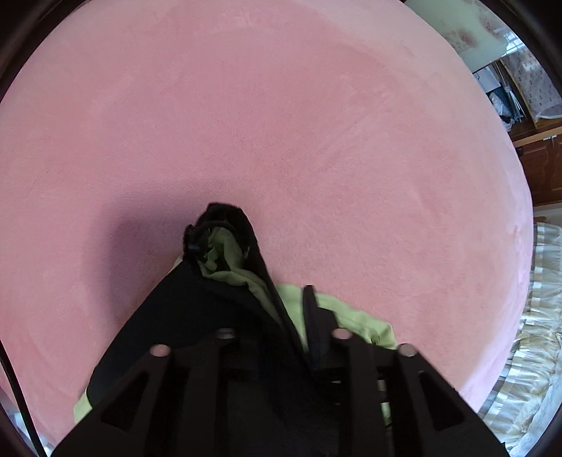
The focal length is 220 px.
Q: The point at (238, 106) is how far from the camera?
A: About 166 mm.
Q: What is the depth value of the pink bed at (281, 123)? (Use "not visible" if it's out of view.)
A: About 174 mm.
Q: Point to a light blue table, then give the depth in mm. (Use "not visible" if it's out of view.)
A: not visible
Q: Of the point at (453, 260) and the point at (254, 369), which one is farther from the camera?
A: The point at (453, 260).
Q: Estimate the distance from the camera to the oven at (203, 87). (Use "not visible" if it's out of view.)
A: not visible
